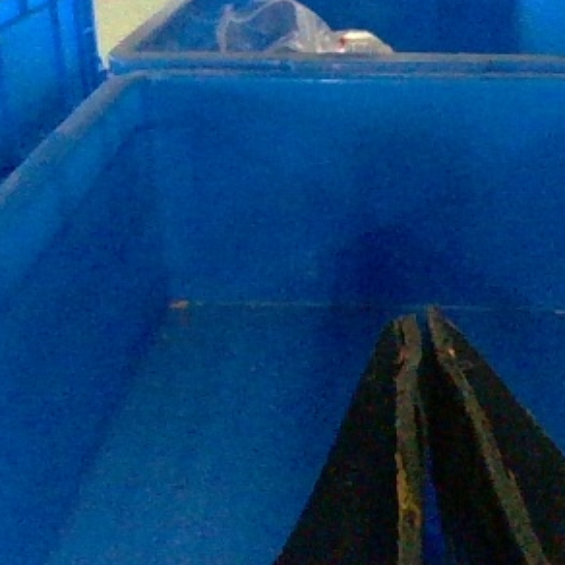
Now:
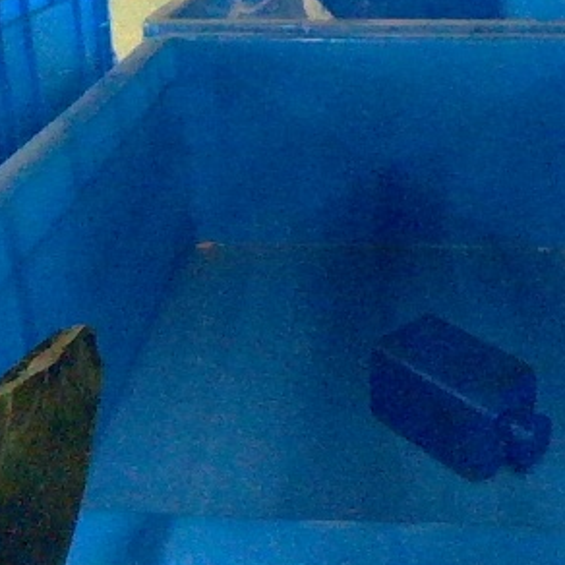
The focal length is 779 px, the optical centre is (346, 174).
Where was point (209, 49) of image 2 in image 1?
[181, 89]
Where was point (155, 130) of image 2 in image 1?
[114, 191]
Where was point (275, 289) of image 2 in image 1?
[256, 362]
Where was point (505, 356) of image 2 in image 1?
hidden
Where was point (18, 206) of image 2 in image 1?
out of view
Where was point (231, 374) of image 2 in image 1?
[198, 479]
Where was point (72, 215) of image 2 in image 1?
out of view
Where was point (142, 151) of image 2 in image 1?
[95, 222]
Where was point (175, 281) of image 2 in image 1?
[142, 352]
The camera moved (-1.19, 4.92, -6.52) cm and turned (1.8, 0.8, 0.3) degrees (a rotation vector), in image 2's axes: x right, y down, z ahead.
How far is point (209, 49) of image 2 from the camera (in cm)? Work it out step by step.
Match in image 1: (181, 89)
Lens distortion: small
Corrected for the turn = (181, 89) rotated by (-1.8, -0.8, -0.3) degrees = (170, 114)
Disparity in y = 114 - 49 = 65 px
Pixels from centre = 114 - 174 = -60 px
Depth = (focal length × move down - pixels from centre × move ahead) / disparity = (779 × 4.92 - (-60) × (-6.52)) / 65 = (3832.68 - 391.2) / 65 = 3441.48 / 65 = 52.9 cm
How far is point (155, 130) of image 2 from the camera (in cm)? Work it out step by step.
Match in image 1: (114, 191)
Lens distortion: small
Corrected for the turn = (114, 191) rotated by (-1.8, -0.8, -0.3) degrees = (102, 217)
Disparity in y = 217 - 130 = 87 px
Pixels from centre = 217 - 174 = 43 px
Depth = (focal length × move down - pixels from centre × move ahead) / disparity = (779 × 4.92 - 43 × (-6.52)) / 87 = (3832.68 - (-280.36)) / 87 = 4113.04 / 87 = 47.3 cm
